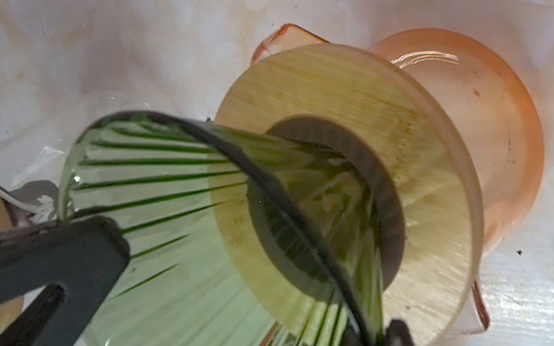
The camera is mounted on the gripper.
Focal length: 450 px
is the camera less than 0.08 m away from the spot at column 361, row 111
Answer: nope
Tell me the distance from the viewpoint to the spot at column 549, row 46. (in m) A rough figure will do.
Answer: roughly 0.17 m
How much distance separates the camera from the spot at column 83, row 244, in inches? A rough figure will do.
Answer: roughly 5 in
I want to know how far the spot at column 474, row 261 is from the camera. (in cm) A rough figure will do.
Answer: roughly 12 cm
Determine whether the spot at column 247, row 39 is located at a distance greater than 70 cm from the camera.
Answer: nope
